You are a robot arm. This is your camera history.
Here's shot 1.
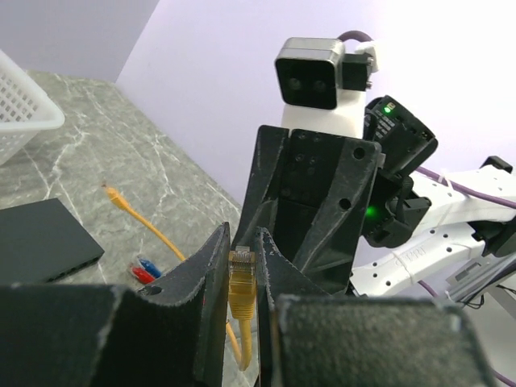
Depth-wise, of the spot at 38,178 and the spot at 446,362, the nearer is the spot at 446,362.
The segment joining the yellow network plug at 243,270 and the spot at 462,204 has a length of 34.0 centimetres.
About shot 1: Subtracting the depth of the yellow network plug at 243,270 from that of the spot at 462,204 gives 23.1 centimetres.
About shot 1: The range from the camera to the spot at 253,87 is 75.3 centimetres.
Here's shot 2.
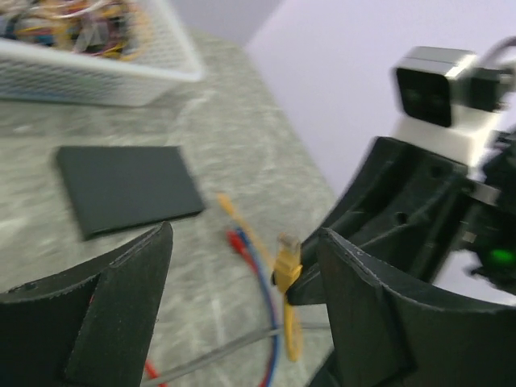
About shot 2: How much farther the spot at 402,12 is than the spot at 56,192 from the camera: 32.8 centimetres.
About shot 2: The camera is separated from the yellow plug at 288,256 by 18.4 centimetres.
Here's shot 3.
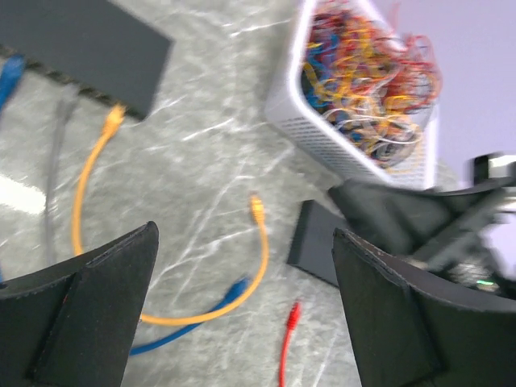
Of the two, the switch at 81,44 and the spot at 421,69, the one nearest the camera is the switch at 81,44.
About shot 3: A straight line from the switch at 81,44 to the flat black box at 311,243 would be 35.2 centimetres long.
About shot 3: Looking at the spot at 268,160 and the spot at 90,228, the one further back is the spot at 268,160.
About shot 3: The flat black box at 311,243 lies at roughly 44.5 centimetres from the camera.
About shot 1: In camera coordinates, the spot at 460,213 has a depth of 37.7 centimetres.
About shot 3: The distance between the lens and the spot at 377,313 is 9.4 centimetres.
